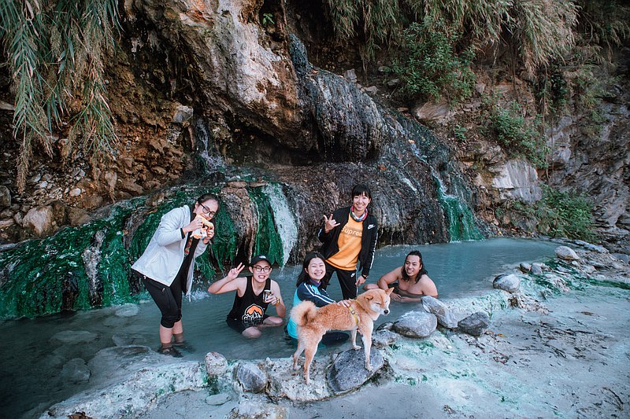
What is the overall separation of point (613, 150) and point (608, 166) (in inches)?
23.0

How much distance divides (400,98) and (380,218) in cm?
530

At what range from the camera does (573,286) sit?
5.27 meters

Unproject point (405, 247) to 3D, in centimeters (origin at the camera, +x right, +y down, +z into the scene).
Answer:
(201, 84, 801)

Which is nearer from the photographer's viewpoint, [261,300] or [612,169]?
[261,300]

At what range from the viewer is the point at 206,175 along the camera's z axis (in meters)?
6.99

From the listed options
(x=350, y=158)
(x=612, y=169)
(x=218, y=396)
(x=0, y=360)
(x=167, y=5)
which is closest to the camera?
(x=218, y=396)

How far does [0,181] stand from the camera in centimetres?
538

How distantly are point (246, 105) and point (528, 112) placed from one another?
9.96 meters

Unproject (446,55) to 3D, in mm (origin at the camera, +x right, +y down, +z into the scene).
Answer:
(3772, -4413, 10289)

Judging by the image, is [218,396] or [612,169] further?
[612,169]

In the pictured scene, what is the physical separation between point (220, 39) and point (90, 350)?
17.7 feet

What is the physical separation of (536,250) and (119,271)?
808 centimetres

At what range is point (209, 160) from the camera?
7.33 metres

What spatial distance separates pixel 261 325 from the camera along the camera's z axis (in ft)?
12.2

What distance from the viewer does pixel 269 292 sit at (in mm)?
3611

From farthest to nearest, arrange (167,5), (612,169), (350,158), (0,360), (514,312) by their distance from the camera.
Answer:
(612,169) > (350,158) > (167,5) > (514,312) > (0,360)

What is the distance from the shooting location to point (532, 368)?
115 inches

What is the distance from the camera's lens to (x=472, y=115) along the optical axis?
11.2 metres

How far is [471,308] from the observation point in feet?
14.1

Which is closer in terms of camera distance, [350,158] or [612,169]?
[350,158]

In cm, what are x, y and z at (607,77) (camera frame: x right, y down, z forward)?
(1026, -464, 1262)

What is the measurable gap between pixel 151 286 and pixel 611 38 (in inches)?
649
